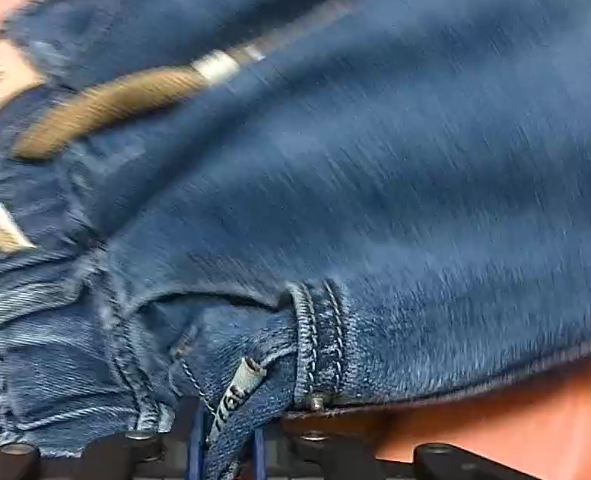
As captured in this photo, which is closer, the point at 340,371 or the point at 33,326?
the point at 340,371

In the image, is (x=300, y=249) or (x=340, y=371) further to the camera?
(x=300, y=249)

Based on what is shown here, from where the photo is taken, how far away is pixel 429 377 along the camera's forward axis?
132 millimetres

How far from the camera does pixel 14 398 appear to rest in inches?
5.56

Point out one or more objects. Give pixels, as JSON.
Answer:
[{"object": "pants", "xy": [421, 134]}, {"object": "tan drawstring", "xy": [109, 111]}]

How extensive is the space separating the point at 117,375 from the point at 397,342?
0.074 meters

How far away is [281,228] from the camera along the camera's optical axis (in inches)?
6.10

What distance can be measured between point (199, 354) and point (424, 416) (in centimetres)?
6.1

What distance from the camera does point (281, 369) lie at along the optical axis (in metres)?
0.129

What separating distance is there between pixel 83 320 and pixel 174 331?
0.098 ft

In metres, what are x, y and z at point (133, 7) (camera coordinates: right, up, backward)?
(-0.072, 0.110, -0.238)

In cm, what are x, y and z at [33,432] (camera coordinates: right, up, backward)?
(-7.2, -5.3, -13.7)

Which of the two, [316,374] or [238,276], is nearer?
[316,374]

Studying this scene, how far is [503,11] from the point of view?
16.6 cm

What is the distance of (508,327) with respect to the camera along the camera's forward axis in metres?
0.134

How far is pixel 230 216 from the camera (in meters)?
0.159

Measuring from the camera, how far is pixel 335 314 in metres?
0.134

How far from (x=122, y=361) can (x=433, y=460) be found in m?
0.089
